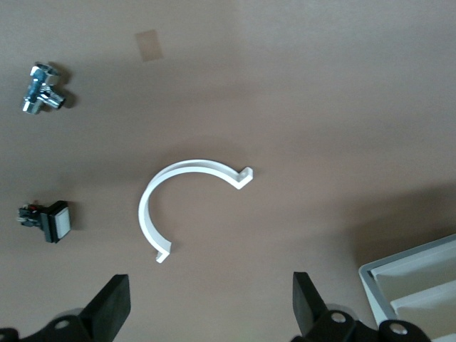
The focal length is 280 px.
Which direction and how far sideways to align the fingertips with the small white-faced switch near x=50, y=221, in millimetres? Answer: 228 mm to the left.
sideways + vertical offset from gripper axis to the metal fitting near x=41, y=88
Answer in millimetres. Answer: 197 mm to the left; 144 mm up.
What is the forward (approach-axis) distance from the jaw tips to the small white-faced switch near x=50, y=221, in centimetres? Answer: 19.7 cm.
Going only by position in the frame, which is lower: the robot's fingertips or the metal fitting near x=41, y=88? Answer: The robot's fingertips.
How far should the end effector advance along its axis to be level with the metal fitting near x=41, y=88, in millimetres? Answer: 149 mm.
